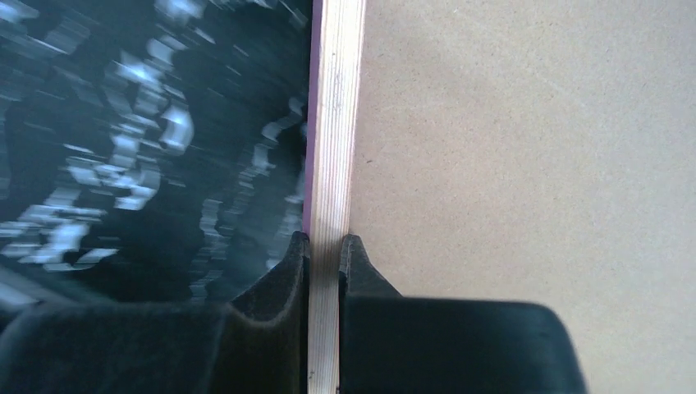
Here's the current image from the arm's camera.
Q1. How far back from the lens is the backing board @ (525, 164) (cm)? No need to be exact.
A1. 23 cm

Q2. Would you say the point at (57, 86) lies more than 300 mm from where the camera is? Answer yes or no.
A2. No

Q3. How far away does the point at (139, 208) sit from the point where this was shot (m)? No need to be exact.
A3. 0.24 m

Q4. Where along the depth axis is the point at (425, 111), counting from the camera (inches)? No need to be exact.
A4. 8 in

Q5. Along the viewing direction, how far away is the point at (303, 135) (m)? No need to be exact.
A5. 0.23 m

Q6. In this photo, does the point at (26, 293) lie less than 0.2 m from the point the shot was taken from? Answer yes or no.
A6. No

